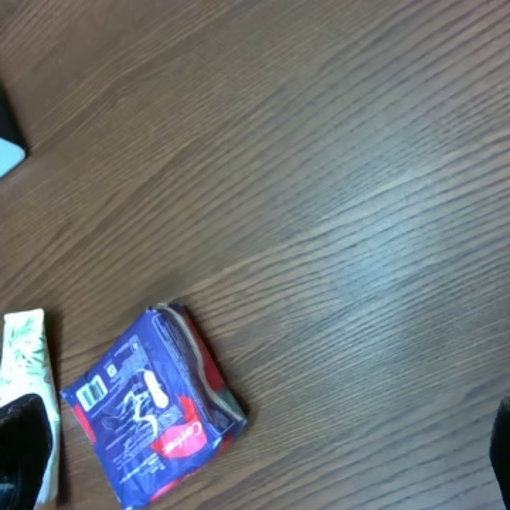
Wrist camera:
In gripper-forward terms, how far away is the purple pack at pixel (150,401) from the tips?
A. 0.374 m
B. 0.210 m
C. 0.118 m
B. 0.210 m
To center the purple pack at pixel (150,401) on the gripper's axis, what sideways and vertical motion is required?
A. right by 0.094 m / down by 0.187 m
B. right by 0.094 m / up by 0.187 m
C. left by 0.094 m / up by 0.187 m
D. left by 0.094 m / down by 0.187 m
D. left by 0.094 m / down by 0.187 m
